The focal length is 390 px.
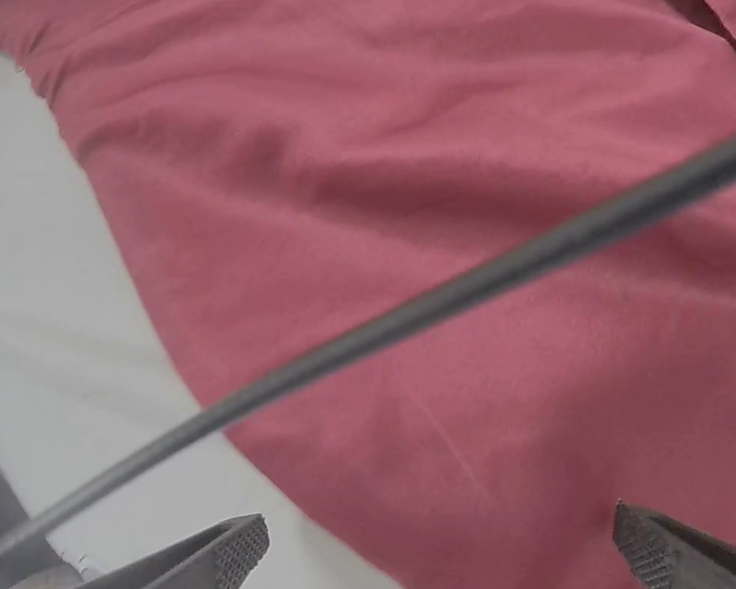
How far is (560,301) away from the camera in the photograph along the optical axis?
10.4 cm

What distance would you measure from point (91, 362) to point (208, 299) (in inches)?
2.19

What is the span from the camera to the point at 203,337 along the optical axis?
0.118 meters

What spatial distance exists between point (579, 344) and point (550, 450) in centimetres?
3.2

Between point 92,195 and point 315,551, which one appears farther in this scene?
point 92,195

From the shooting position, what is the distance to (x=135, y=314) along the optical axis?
0.415 feet

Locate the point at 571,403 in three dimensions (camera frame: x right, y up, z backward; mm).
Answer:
(58, -31, -100)

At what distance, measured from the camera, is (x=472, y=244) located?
112mm

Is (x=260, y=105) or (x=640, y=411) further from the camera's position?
(x=260, y=105)

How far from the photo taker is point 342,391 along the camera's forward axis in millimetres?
109

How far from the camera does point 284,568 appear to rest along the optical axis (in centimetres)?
10.8

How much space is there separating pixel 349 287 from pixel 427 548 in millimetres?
81

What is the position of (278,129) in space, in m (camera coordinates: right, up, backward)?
(-0.028, 0.049, -0.114)

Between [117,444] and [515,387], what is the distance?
0.135 m

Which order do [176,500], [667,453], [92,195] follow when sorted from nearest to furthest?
[667,453] < [176,500] < [92,195]

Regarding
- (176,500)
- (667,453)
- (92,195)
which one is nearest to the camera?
(667,453)

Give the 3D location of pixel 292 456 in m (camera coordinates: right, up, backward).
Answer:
(-0.022, -0.044, -0.104)

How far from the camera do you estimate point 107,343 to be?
0.127m

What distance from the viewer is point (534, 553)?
0.094m

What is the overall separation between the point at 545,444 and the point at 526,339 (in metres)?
0.031

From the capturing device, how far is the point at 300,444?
0.344 feet

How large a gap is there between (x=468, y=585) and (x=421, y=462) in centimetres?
4.3

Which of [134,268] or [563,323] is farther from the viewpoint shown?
[134,268]
